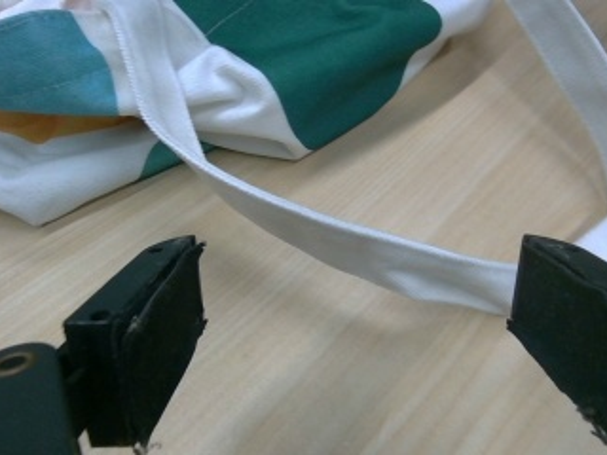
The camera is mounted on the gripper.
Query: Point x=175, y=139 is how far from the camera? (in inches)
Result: 6.0 in
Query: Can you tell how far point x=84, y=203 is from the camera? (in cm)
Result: 18.3 cm
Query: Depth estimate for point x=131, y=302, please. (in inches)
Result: 2.7 in
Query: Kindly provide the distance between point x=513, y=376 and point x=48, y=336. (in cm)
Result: 16.1 cm
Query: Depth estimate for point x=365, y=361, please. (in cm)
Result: 14.1 cm
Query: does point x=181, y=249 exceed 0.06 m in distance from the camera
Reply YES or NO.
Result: YES
